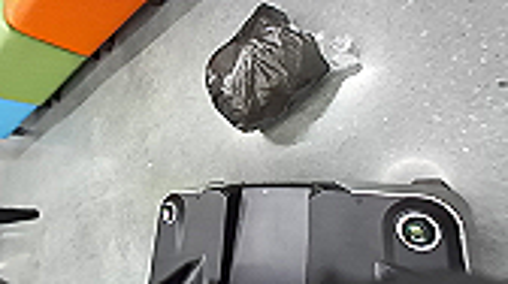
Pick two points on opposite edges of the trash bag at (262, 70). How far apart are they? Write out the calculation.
Actual span ≈ 22.7 cm
Edges: (233, 41), (293, 101)
Apparent span = sqrt((293 - 233)^2 + (101 - 41)^2) = 85 px
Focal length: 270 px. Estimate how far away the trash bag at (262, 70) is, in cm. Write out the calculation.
Depth = focal length * actual span / apparent span = 270 * 22.7 / 85 = 72.1 cm
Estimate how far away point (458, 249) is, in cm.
37.6
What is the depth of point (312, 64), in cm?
72.7
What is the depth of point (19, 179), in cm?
200.2
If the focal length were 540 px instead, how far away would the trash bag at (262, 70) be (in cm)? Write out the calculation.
Depth = focal length * actual span / apparent span = 540 * 22.7 / 85 = 144.2 cm
